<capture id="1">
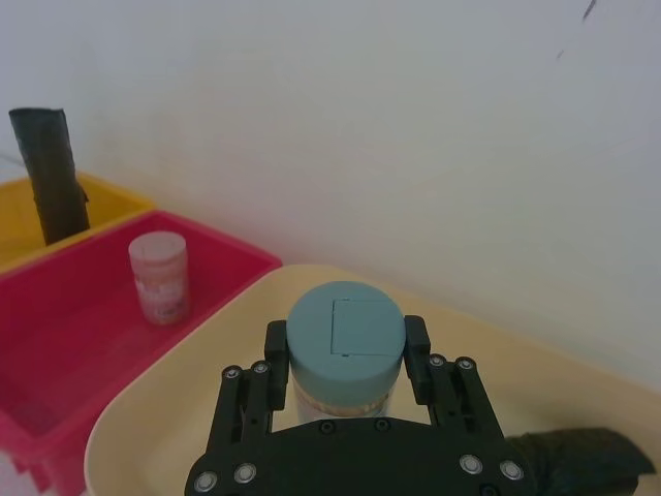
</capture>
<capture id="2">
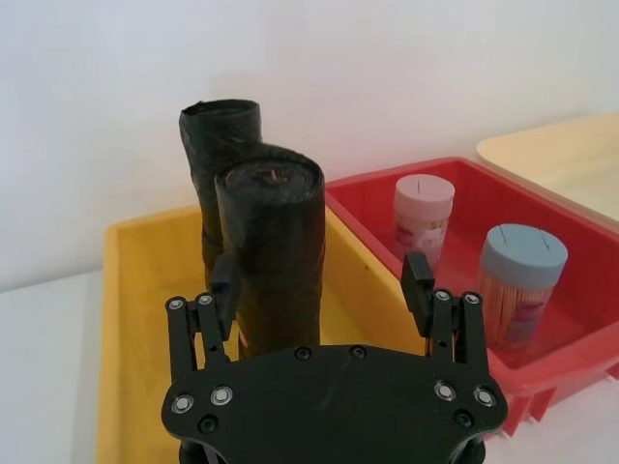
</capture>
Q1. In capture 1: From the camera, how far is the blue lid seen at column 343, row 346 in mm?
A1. About 156 millimetres.

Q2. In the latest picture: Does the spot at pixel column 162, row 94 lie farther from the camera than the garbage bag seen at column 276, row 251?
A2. Yes.

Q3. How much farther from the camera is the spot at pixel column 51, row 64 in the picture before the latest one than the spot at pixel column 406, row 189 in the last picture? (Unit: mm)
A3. 185 millimetres.

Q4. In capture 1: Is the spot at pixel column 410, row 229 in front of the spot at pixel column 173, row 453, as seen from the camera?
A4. No.

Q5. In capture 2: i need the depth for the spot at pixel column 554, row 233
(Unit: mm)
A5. About 347 millimetres.

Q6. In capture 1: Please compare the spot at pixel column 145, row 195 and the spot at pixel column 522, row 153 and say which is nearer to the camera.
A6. The spot at pixel column 522, row 153.

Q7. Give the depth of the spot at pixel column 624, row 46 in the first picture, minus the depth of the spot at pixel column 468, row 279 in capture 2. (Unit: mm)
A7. -124 millimetres.

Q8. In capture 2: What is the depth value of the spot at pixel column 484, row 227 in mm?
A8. About 423 millimetres.

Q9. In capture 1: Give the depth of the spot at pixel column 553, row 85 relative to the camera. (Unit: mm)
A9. About 280 millimetres.

